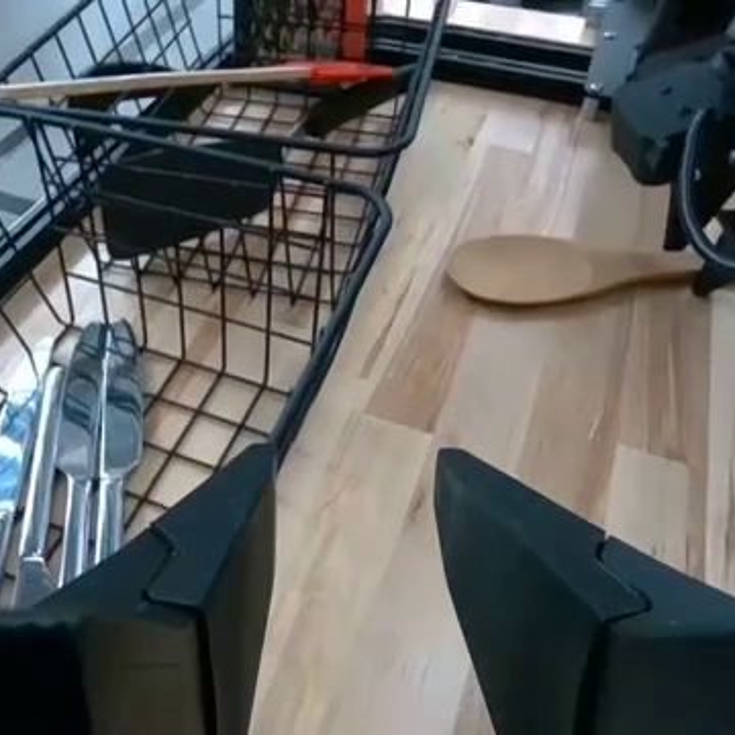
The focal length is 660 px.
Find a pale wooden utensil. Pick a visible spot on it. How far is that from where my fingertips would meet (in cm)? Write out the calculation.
Where the fingertips would meet: pixel (360, 488), depth ≈ 11.0 cm
Pale wooden utensil: pixel (513, 268), depth ≈ 42.7 cm
Forward = object depth - fingertip depth = 42.7 - 11.0 = 31.7 cm
Right of the fingertips ≈ 12.9 cm
Down from the fingertips ≈ -8.7 cm
Distance = √(forward² + right² + down²) = √(31.7² + 12.9² + (-8.7)²) = 35.3 cm
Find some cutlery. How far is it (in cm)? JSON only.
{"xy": [11, 446], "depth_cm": 33.4}
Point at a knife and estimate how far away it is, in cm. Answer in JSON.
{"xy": [123, 409], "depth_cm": 34.6}
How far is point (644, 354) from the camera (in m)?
0.377
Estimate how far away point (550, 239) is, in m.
0.443
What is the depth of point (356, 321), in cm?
39.8
